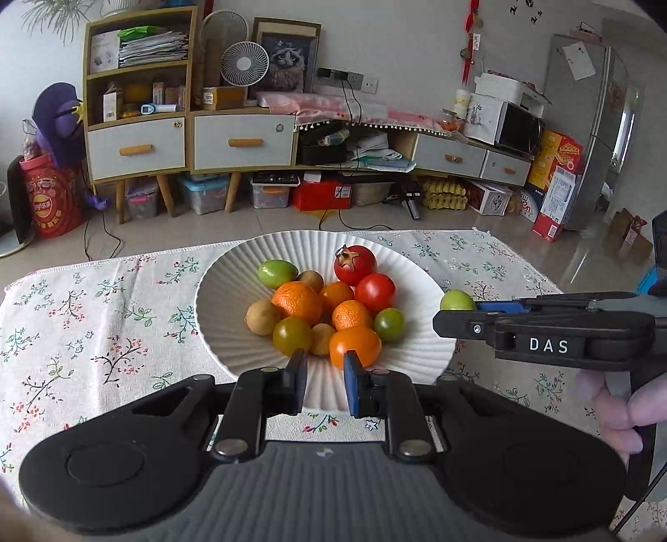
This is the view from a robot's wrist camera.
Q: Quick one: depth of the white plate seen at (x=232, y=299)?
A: 0.243 m or so.
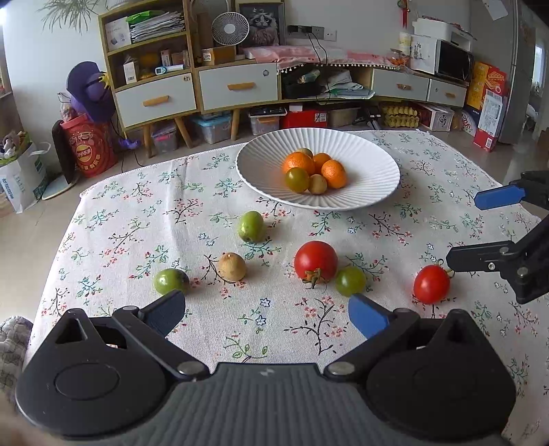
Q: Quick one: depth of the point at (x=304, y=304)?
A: 0.213 m or so.
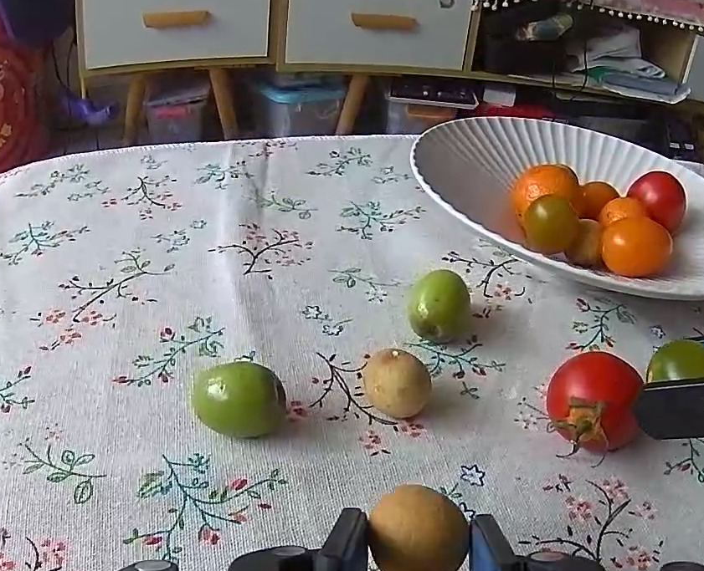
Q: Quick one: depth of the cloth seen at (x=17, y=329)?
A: 0.263 m or so.
